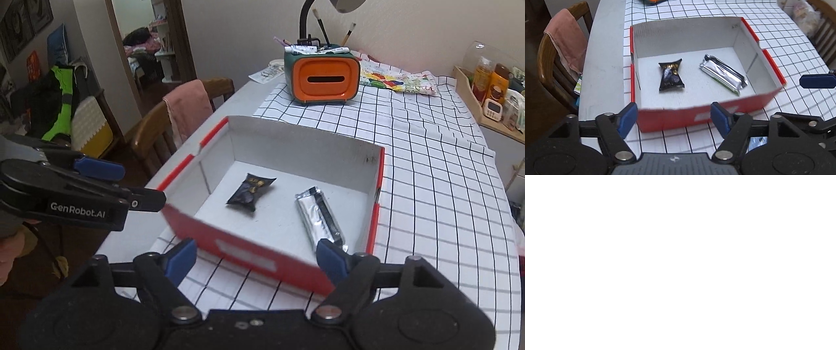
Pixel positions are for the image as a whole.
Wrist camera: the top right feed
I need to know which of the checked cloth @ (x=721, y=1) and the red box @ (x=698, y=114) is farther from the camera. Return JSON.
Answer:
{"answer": "checked cloth"}
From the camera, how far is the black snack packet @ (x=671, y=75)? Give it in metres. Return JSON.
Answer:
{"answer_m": 0.376}
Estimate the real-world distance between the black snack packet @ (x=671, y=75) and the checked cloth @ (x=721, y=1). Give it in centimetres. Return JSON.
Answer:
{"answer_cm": 44.2}
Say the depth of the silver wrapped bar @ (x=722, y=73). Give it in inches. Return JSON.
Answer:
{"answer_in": 15.5}
